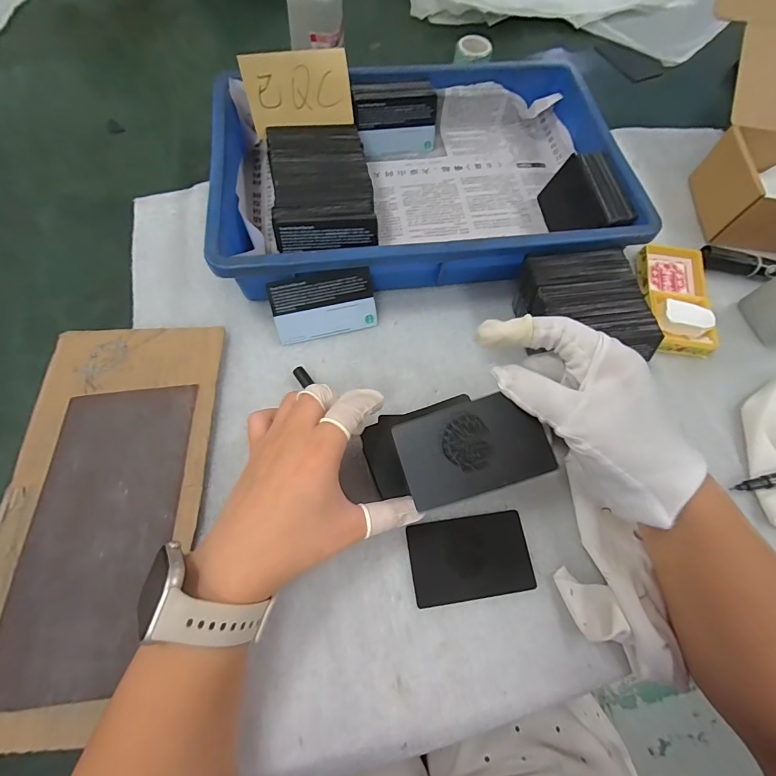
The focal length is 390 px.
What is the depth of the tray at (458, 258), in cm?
38.1
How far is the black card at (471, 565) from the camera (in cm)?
28.1
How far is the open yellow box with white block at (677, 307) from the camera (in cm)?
36.4
